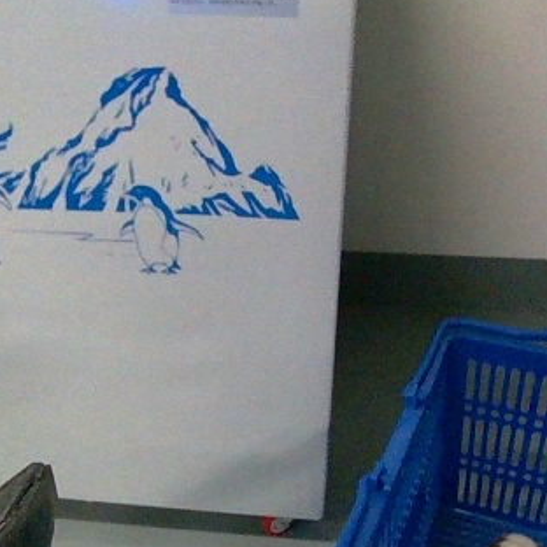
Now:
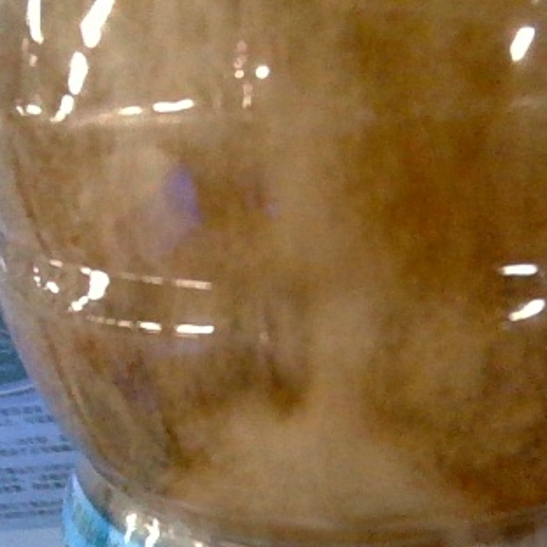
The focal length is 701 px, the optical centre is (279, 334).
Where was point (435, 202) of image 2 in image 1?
out of view
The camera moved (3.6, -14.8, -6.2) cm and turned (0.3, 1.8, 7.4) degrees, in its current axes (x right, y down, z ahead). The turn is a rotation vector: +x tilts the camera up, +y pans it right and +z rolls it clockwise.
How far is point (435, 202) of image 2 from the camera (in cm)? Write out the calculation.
Same point in image 1: out of view, so can't triangulate
Depth by eye ≈ 12.2 cm
